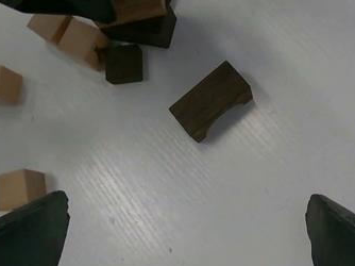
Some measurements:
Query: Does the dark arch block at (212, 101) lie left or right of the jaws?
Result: Right.
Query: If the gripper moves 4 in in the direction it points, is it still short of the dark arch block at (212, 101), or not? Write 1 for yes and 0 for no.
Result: 1
